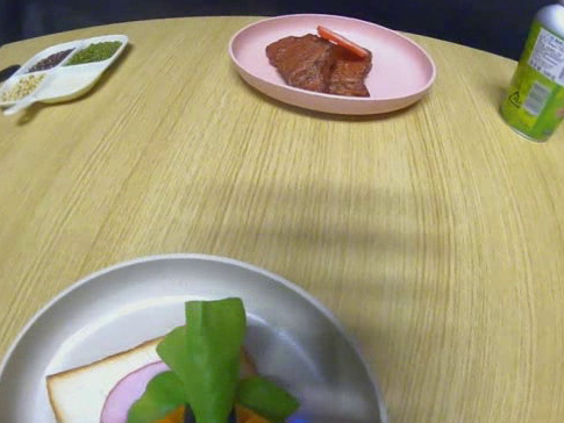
[request] what is distance of the grey round plate @ (109,301) to the camera
[reply] In camera coordinates, the grey round plate @ (109,301) has a depth of 7.5 inches.
[request] From the viewpoint of this shot, is point (370,318) under 20 inches away? Write 1 for yes and 0 for no.
[reply] 1
[request] the depth at the pink plate @ (388,74)?
[reply] Relative to the camera, the pink plate @ (388,74) sits at a depth of 14.3 inches.
[request] Distance of the wooden table @ (505,289) from the lens?
[reply] From the viewpoint of this photo, the wooden table @ (505,289) is 8.5 inches away.
